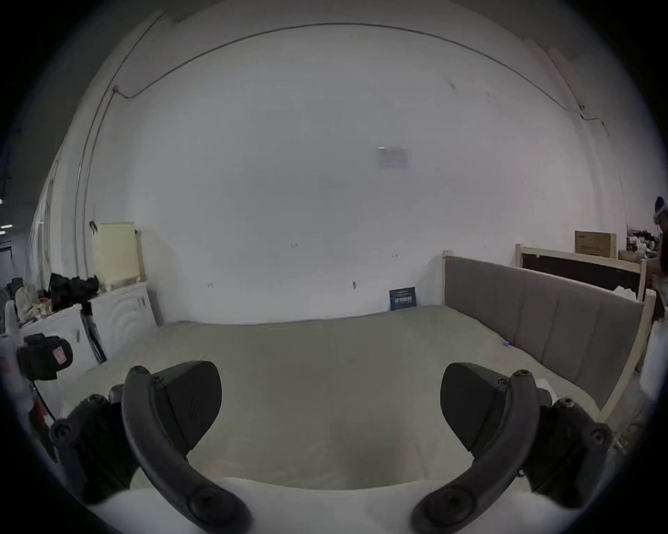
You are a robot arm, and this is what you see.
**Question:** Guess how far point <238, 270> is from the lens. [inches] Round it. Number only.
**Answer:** 47

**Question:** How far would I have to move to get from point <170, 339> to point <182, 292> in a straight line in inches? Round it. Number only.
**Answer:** 17

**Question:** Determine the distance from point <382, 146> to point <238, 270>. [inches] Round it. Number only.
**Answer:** 49

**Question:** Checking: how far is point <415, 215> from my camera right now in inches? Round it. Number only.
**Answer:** 46

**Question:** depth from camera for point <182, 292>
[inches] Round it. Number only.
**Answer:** 48

